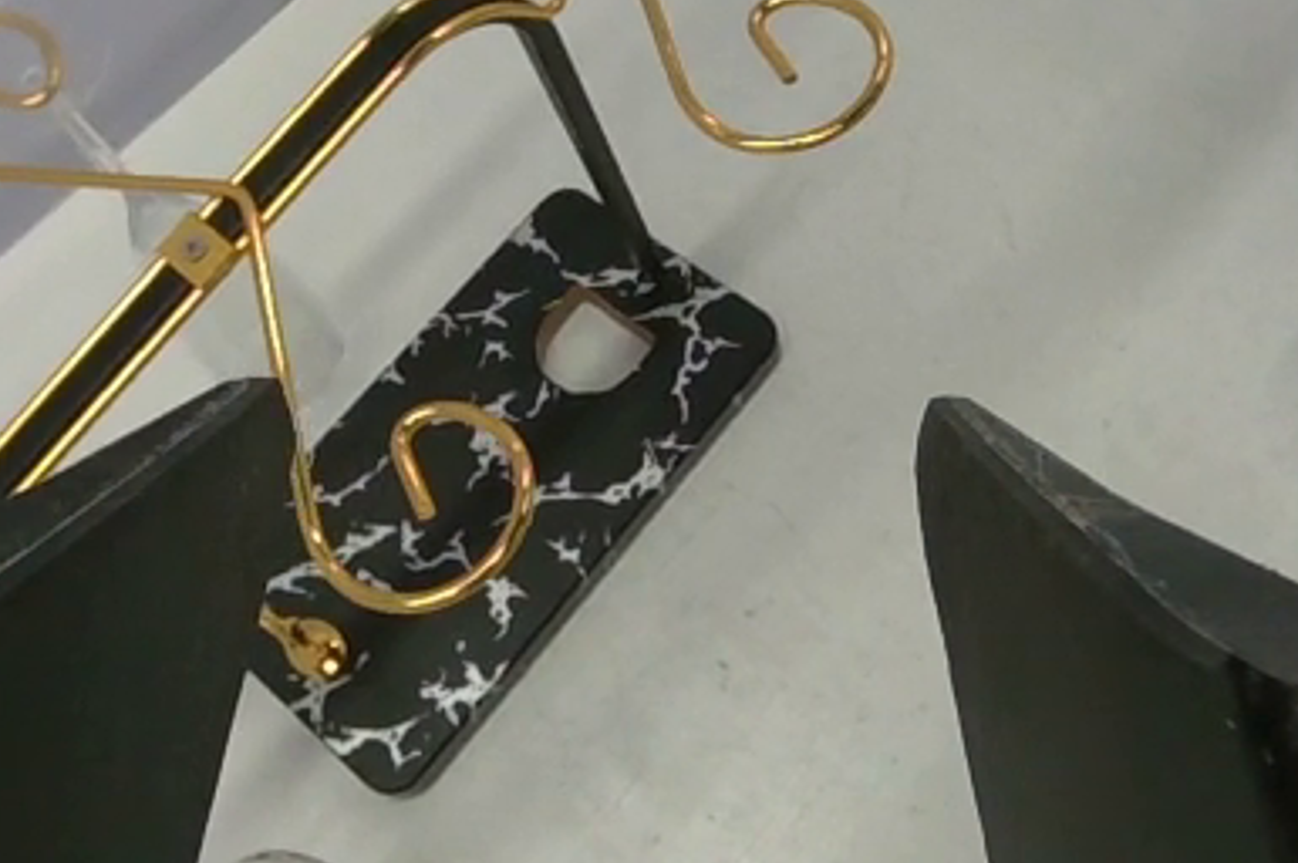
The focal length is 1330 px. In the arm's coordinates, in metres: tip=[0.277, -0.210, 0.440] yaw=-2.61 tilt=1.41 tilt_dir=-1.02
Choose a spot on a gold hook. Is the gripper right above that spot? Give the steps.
Gold hook: pixel (402, 439)
Going straight down, the gripper lands at: (778, 860)
Error right in the image ≈ -0.155 m
Error up in the image ≈ 0.165 m
Image right, in the arm's axes = (cos(yaw), sin(yaw)) = (cos(-2.61), sin(-2.61)) = (-0.862, -0.507)
Image up, in the arm's axes = (-sin(yaw), cos(yaw)) = (0.507, -0.862)
Move = error right × image right + error up × image up = -0.155 × (-0.862, -0.507) + 0.165 × (0.507, -0.862) = (0.217, -0.064) m
Goal = tip + move = (0.277, -0.210) + (0.217, -0.064) = (0.494, -0.274) m
Length of the move = √(0.217² + (-0.064)²) = 0.226 m
Lined up (within 0.02 m)? 0.226 ≥ 0.02, so no
